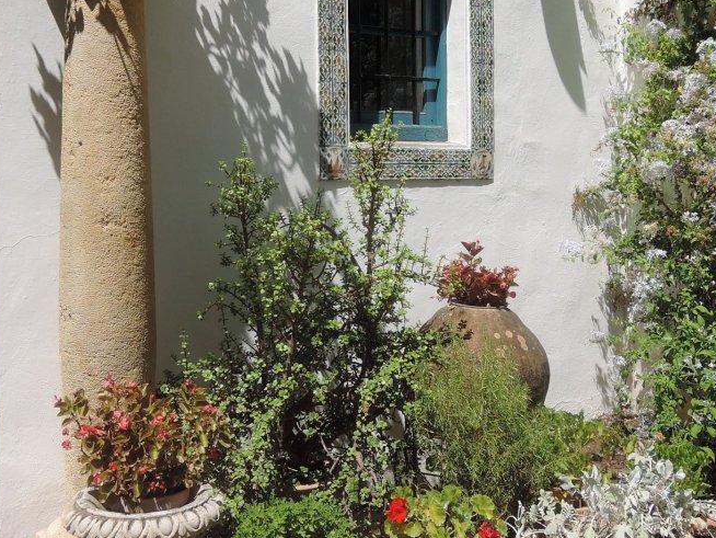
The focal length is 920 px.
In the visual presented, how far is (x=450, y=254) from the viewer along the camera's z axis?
5.28 m

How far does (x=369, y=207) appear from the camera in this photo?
432cm

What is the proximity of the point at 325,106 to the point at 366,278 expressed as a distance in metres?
1.11

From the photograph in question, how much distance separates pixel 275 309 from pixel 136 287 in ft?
1.94

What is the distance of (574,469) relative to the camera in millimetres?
4196

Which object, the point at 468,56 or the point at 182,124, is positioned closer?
the point at 182,124

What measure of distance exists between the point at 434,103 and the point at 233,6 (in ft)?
4.89

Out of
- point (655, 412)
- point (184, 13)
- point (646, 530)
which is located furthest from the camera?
point (655, 412)

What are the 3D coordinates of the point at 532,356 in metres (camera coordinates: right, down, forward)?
(0.88, 0.44, 4.67)

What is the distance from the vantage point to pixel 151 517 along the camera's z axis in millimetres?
3373

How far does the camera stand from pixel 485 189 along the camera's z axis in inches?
212

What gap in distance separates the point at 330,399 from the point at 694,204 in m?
2.38

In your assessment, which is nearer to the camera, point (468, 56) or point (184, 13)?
point (184, 13)

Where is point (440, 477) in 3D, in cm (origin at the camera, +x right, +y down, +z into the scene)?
(36, 90, 410)

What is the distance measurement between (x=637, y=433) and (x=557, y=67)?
226cm

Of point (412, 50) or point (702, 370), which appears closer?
point (702, 370)

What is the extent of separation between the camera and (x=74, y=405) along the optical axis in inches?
143

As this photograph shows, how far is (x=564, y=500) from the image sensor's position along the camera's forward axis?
4.00 metres

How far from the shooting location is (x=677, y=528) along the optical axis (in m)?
3.72

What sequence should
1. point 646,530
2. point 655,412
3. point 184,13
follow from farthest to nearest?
1. point 655,412
2. point 184,13
3. point 646,530

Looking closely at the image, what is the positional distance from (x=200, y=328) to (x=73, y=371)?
79 centimetres

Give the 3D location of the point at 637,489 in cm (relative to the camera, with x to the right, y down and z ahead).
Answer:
(114, 89, 379)

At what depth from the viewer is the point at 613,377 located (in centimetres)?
602
